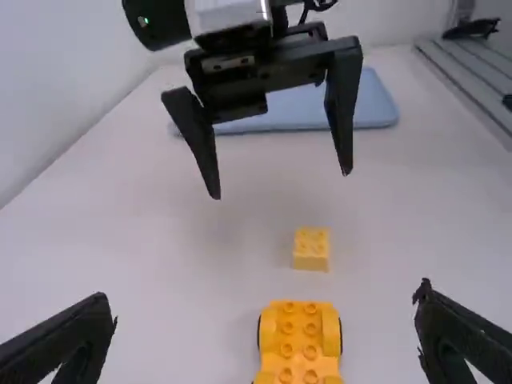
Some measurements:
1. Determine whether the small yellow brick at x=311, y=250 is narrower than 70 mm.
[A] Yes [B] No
A
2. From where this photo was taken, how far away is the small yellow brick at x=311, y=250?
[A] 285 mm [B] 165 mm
A
